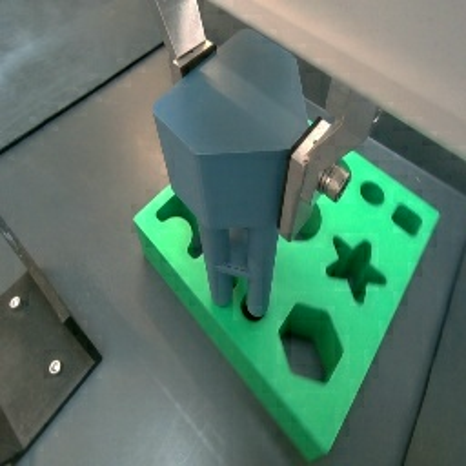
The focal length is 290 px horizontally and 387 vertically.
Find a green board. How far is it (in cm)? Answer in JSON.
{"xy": [337, 290], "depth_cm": 25.2}
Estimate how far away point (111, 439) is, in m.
0.239
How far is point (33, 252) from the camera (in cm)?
32.0
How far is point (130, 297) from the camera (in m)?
0.299
